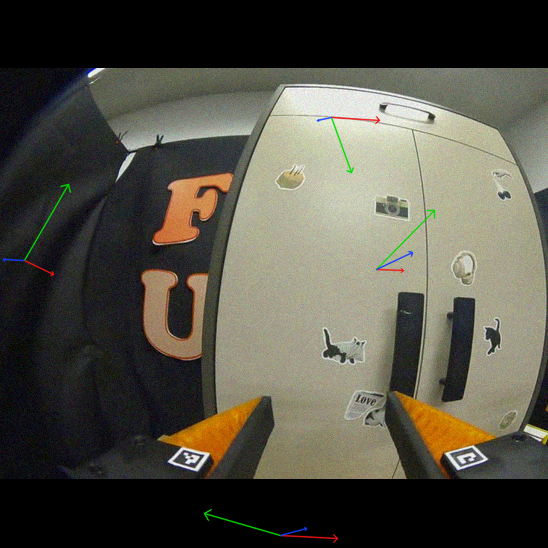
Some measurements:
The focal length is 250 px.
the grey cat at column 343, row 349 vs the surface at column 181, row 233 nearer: grey cat at column 343, row 349
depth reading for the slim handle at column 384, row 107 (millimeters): 334
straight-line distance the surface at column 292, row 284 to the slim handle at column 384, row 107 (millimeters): 429
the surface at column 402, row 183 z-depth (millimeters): 300
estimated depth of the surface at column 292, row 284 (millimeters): 297
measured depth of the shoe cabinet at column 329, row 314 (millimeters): 284
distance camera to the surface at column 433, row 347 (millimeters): 249
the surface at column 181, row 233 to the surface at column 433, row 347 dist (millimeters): 857
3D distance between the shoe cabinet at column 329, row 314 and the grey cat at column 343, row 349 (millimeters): 51
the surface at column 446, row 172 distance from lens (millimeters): 286
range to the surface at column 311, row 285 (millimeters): 293
